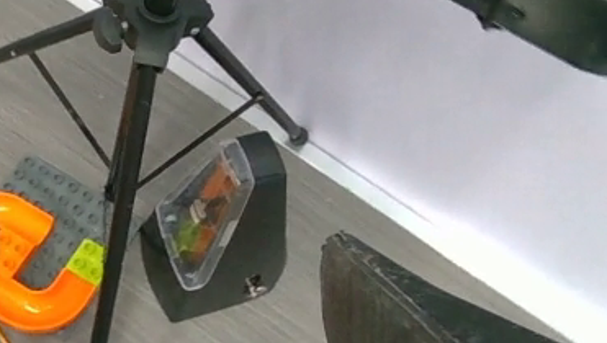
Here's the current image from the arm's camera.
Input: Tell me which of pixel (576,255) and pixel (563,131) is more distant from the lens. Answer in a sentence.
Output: Of pixel (576,255) and pixel (563,131), the one with the larger depth is pixel (576,255).
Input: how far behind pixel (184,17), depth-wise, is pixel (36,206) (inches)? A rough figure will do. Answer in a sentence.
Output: Depth-wise, pixel (36,206) exceeds pixel (184,17) by 7 inches.
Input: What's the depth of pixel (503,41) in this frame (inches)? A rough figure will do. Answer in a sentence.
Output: From the viewpoint of this photo, pixel (503,41) is 22 inches away.
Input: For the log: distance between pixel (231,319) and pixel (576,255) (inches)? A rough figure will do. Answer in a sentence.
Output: Between pixel (231,319) and pixel (576,255), the distance is 12 inches.
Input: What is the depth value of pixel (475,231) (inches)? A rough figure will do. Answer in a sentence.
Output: The z-distance from the camera to pixel (475,231) is 28 inches.
